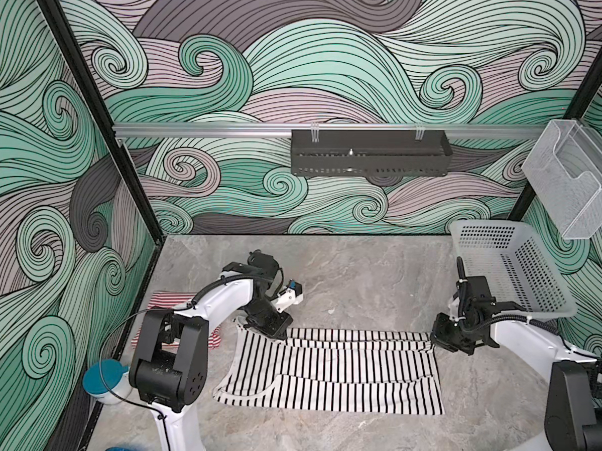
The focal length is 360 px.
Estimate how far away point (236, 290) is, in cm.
64.4
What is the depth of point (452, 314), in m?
1.036
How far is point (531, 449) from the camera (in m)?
0.567
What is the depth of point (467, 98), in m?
0.920
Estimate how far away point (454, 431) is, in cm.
83.7
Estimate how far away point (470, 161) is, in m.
1.066
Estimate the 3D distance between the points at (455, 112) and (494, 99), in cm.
9.6
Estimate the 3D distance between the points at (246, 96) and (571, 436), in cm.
92.9
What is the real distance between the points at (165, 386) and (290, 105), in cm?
73.9
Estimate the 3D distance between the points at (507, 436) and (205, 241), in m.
1.013
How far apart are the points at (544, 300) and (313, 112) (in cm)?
82.2
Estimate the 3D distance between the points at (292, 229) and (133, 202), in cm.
50.3
